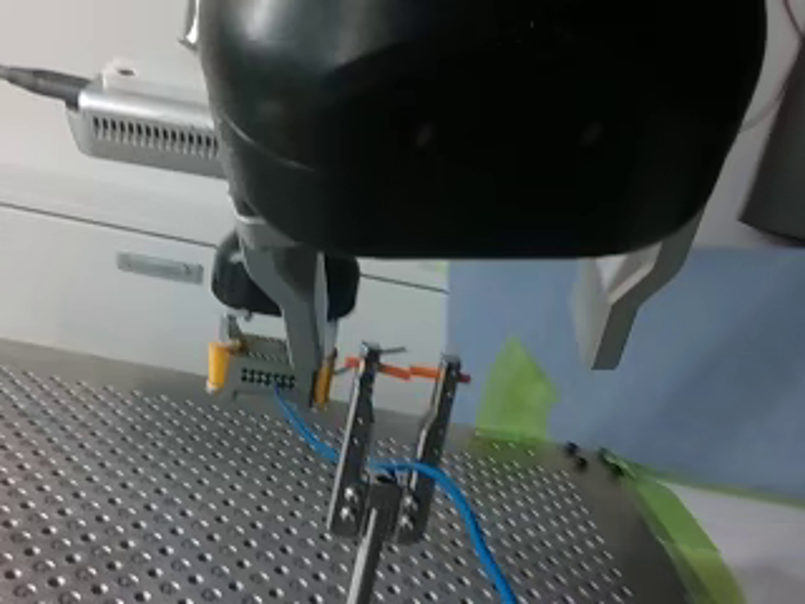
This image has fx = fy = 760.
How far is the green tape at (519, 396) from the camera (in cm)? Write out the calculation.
True span ~ 6.7 cm
Edge pixels: (486, 381), (556, 400)
Span in pixels = sqrt((556 - 486)**2 + (400 - 381)**2) = 73 px
Distance from the camera = focal length * true span / span in pixels = 760 * 6.7 / 73 = 69.8 cm
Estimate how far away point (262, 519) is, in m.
0.444
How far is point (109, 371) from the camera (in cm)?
61.9
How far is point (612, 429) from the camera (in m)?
0.855
